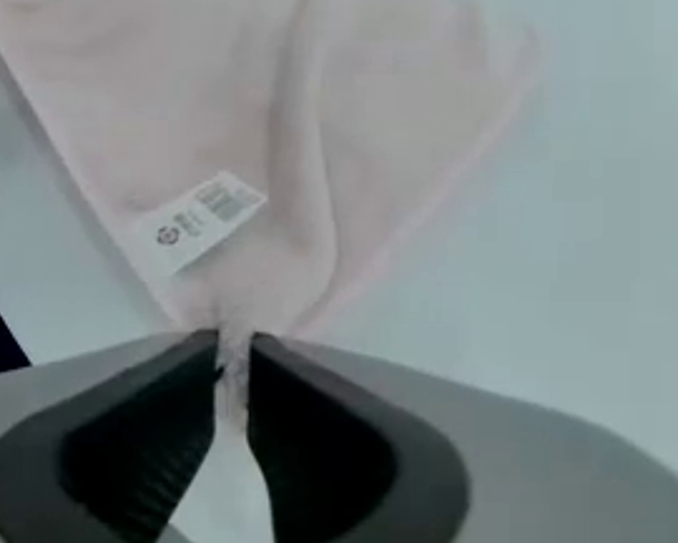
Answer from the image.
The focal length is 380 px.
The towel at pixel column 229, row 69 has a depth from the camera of 8 inches.
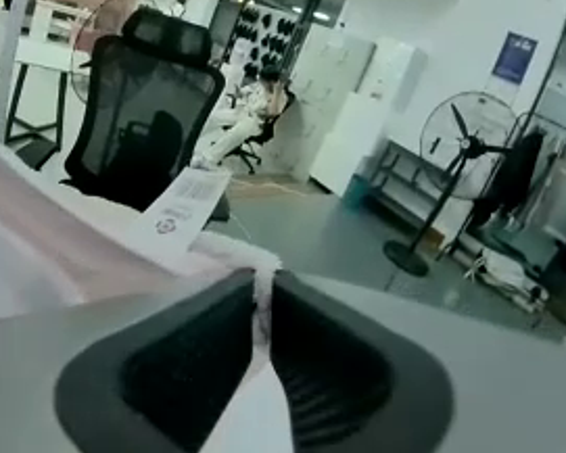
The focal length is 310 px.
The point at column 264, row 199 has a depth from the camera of 104 inches.
